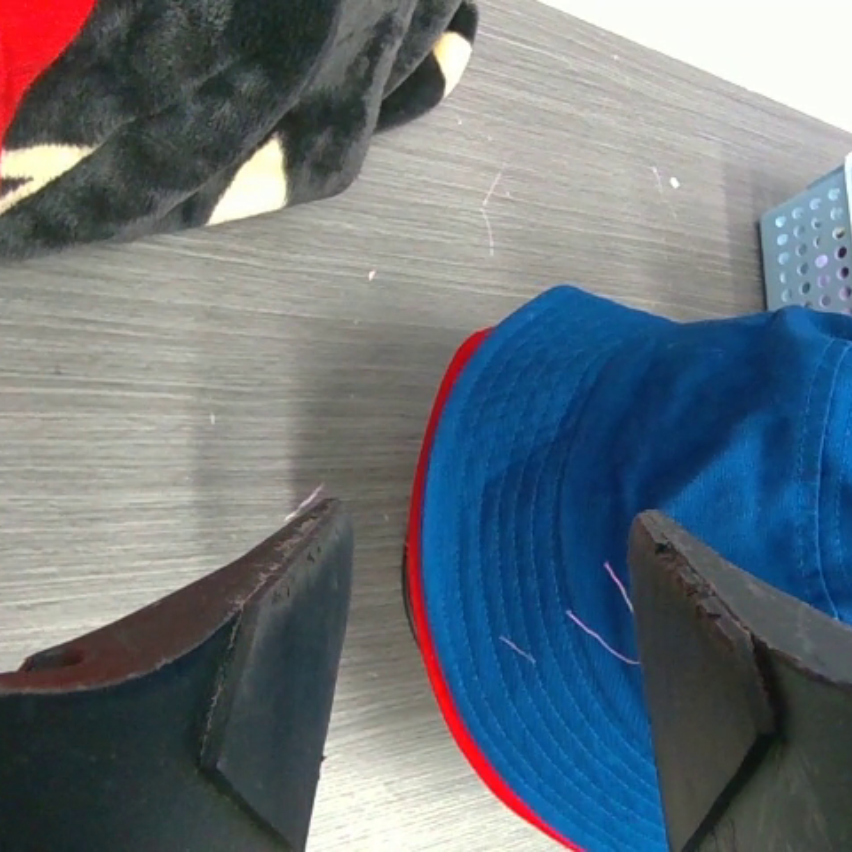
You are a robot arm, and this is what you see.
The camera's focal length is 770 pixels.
### To make more packing room between the gripper and the blue hat at pixel x=815, y=435, which direction should the blue hat at pixel x=815, y=435 be pushed, as seen from the camera, left or right?
right

### To tow the blue hat at pixel x=815, y=435 closer to the centre of the photo, which side of it should the rope be tied to, left or right?
left

